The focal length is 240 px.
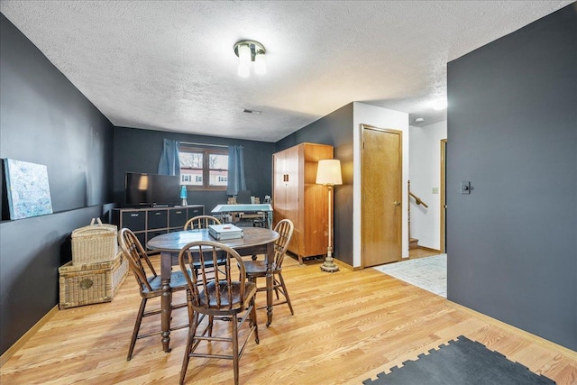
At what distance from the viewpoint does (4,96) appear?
1.75 meters

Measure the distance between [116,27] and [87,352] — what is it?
245cm

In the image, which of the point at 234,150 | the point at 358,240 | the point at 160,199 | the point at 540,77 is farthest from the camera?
the point at 234,150

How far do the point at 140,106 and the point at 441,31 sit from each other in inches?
154

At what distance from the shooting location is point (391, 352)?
1.73m

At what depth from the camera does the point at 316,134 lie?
4.43 m

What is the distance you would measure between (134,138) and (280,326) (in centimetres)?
485

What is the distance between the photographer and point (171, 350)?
1.76 m

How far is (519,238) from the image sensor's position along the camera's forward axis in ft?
6.40

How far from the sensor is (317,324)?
2092 millimetres

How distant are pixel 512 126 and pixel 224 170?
16.7 feet

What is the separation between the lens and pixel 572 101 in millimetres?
1698

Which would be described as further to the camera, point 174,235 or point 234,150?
point 234,150

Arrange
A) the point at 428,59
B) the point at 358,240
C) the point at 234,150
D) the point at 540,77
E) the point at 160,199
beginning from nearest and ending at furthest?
the point at 540,77 → the point at 428,59 → the point at 358,240 → the point at 160,199 → the point at 234,150

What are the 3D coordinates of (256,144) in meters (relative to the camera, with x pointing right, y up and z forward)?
(-0.81, 1.21, 6.09)

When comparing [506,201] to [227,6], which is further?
[506,201]

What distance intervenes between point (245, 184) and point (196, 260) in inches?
162

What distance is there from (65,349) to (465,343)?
2991mm

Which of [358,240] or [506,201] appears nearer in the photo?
[506,201]

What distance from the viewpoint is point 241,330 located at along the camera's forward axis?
202cm

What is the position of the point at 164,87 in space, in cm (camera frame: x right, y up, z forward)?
(-155, 131, 301)

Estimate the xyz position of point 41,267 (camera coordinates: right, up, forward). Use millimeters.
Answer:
(-2163, -656, 2109)

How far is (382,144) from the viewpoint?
3.76m
